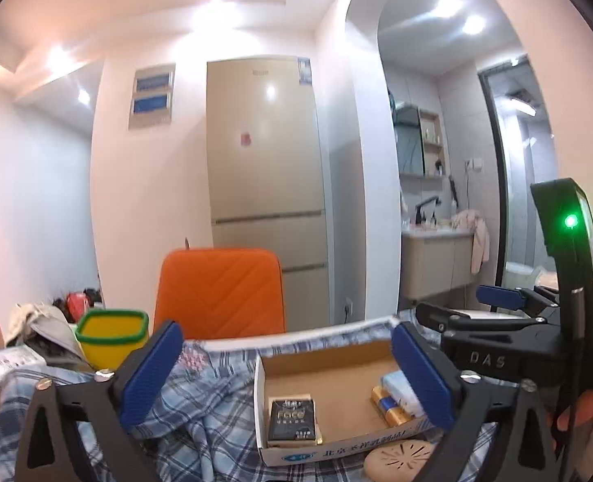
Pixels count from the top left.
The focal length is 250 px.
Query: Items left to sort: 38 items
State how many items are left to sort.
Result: 38 items
Query: What's the depth of the orange chair at 219,290 in this frame?
Result: around 22.3in
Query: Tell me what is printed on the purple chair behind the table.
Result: The chair is orange, not purple, and no print is visible on it.
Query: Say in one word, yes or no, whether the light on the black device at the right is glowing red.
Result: No
Query: Please tell me the depth of the shallow cardboard box at 260,390 as seen from the camera.
Result: around 11.4in
Query: Give me the direct distance from the shallow cardboard box at 260,390 to the orange chair at 219,290.
Result: around 12.6in
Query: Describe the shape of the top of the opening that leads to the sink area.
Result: The top of the opening is a curved arch.
Query: does the spot at 205,410 sit further than 4.7in away from the lens
Result: yes
